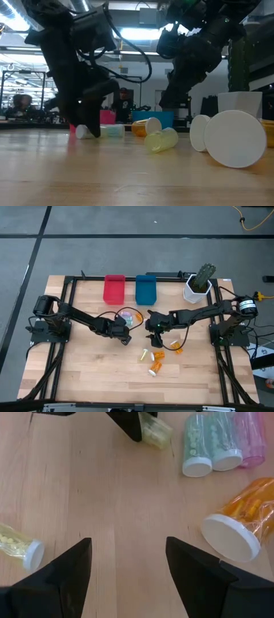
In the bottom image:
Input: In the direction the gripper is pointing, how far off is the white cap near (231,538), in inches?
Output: 1.4 inches forward.
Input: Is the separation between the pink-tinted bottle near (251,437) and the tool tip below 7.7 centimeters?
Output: Nope
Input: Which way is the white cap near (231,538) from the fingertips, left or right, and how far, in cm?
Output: Approximately 8.3 centimeters right.
